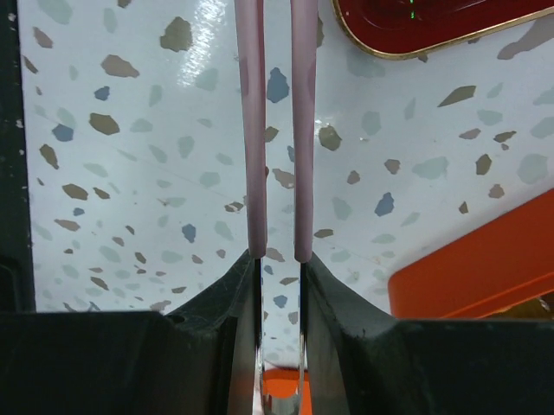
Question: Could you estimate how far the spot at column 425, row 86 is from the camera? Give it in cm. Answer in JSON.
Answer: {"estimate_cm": 17.4}

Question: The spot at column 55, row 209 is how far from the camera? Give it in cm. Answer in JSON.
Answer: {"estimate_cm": 26.5}

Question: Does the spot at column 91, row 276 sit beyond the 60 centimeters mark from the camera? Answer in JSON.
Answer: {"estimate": false}

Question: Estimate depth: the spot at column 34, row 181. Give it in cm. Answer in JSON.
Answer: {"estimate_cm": 24.9}

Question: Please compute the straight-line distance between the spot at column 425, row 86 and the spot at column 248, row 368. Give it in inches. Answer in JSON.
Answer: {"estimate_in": 6.2}

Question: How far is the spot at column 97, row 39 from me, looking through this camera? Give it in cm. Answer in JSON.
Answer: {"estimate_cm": 17.9}

